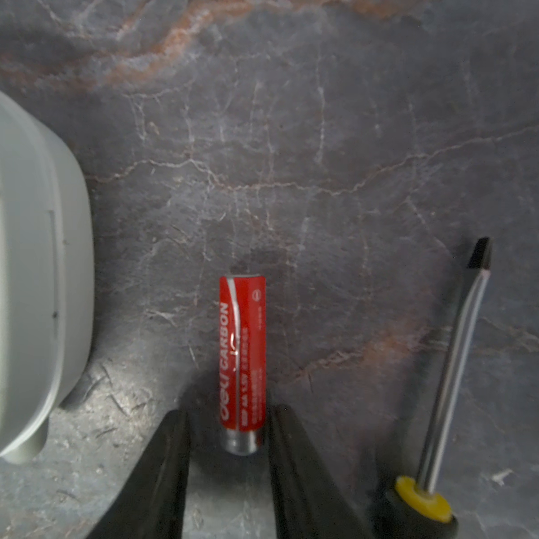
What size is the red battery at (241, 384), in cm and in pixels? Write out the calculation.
Physical size ≈ 4.9 cm
Opposite edges: (241, 276), (242, 455)
Size in the image = √((242 − 241)² + (455 − 276)²) = 179 px
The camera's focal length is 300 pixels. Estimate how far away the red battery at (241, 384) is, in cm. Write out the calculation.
Distance = focal length × physical size ÷ size in the image = 300 × 4.9 ÷ 179 = 8.2 cm
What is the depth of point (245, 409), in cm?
8.7
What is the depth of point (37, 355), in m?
0.070
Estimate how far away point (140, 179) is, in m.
0.096
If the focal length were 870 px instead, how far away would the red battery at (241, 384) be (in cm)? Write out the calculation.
Distance = focal length × physical size ÷ size in the image = 870 × 4.9 ÷ 179 = 23.8 cm
